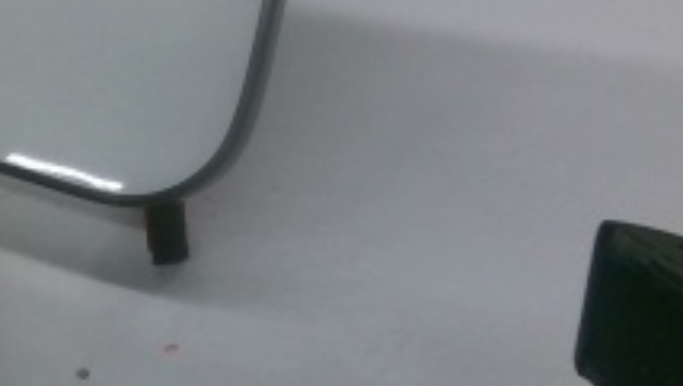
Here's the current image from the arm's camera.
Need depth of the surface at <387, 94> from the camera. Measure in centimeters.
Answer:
26.6
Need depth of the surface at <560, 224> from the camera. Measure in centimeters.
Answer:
22.2
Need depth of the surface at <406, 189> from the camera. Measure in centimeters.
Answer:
22.5
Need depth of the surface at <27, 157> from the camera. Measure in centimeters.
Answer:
16.8
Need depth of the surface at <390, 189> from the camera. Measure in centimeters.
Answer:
22.4
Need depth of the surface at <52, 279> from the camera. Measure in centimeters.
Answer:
17.8
